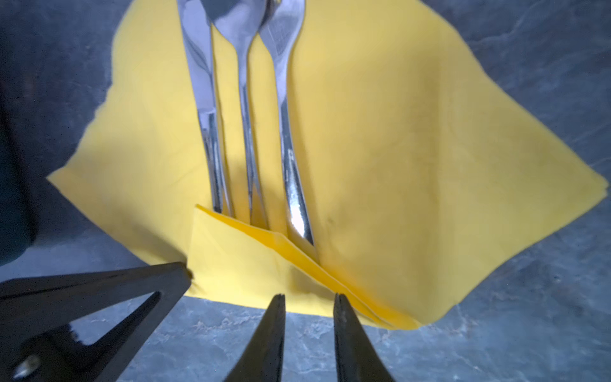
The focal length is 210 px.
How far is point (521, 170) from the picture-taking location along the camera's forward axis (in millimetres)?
78

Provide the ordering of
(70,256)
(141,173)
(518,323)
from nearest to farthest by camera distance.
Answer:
1. (518,323)
2. (141,173)
3. (70,256)

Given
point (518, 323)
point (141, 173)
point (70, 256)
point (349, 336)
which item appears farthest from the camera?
point (70, 256)

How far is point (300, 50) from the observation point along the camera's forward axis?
0.297ft

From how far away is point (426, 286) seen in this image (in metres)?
0.095

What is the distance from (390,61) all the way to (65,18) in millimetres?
192

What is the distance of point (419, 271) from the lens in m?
0.094

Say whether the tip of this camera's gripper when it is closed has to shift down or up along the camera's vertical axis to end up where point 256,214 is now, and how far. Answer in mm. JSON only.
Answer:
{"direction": "up", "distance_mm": 35}

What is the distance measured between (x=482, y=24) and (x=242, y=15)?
0.303 feet

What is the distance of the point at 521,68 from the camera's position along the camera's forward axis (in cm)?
7.4

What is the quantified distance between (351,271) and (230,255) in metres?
0.064

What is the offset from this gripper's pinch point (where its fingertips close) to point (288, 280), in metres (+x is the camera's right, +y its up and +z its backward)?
(-0.009, 0.005, -0.013)

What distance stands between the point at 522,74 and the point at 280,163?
96 mm

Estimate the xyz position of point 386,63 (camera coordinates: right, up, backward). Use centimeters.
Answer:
(3.0, 4.4, -8.3)

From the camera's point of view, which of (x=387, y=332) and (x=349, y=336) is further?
(x=387, y=332)

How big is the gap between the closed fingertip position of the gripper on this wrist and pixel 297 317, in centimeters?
3.6

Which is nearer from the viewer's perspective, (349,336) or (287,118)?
(349,336)

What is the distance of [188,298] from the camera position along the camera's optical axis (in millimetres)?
146

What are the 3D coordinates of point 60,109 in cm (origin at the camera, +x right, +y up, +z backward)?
(-17.0, 4.7, -14.7)

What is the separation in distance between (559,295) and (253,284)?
13.2cm

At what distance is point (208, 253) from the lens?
4.78 inches

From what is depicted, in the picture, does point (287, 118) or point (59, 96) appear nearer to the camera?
point (287, 118)

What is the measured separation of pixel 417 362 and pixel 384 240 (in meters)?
0.063

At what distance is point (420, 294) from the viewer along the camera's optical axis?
0.317ft

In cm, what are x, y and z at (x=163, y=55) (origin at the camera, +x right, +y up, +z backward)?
(-7.6, 6.3, -11.2)

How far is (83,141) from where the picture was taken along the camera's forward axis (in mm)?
143

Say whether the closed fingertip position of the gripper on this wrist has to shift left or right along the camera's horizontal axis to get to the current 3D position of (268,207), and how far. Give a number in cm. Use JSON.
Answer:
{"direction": "left", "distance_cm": 2.0}
